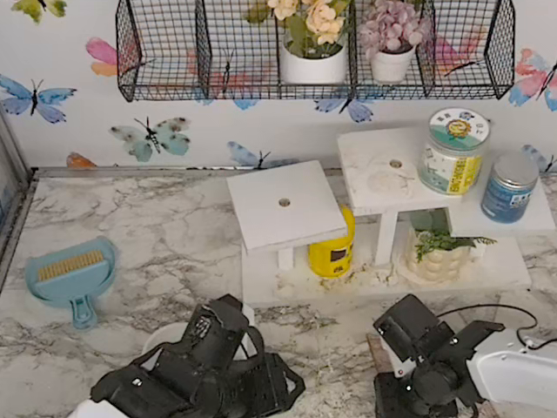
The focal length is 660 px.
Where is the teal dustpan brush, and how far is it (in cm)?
(72, 274), 107.1 cm
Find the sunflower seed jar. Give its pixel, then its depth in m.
(452, 165), 0.846 m
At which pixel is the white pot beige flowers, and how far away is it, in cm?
(306, 58), 92.3 cm
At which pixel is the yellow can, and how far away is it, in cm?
(331, 259), 102.1 cm
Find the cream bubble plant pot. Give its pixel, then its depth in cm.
(439, 257), 100.2 cm
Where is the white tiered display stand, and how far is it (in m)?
(374, 232), 1.030 m
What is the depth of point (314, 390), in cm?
95.6
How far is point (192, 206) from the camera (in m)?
1.191
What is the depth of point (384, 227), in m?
1.014
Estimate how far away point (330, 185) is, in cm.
99.6
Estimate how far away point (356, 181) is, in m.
0.912
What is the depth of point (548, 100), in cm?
116.4
